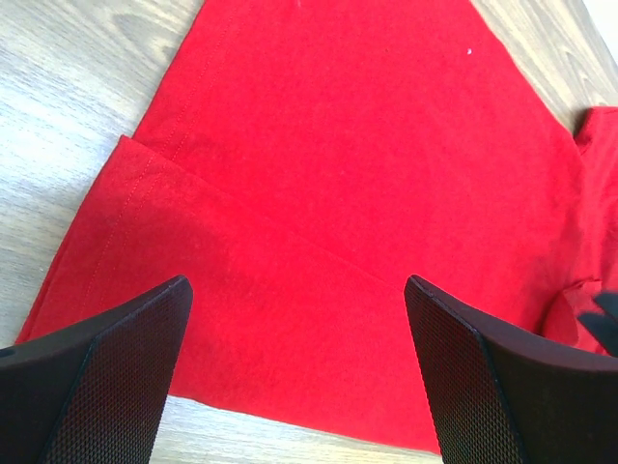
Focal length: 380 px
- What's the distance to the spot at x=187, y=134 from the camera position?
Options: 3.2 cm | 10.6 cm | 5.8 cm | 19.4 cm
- 19.4 cm
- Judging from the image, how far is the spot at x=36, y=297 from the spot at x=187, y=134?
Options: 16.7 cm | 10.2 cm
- 10.2 cm
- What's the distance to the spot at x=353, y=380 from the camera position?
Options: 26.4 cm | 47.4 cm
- 26.4 cm
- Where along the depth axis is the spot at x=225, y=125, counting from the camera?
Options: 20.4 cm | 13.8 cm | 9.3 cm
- 20.4 cm
